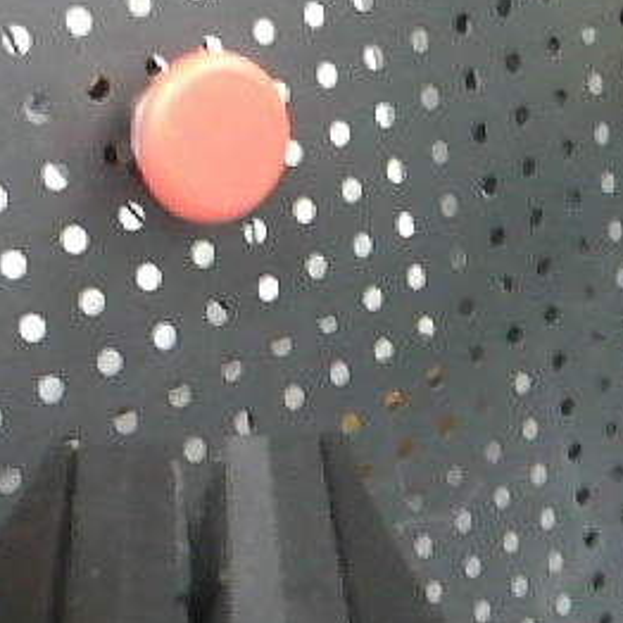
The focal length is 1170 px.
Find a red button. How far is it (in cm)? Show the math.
Position in the image: (212, 117)
Edge pixels: (211, 53), (211, 222)
Apparent size = 222 - 53 = 169 px
Physical size ≈ 3.8 cm
Distance = focal length · physical size / apparent size = 1170 · 3.8 / 169 = 26.3 cm
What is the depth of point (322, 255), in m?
0.31
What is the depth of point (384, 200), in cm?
31.9
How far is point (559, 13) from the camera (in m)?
0.34
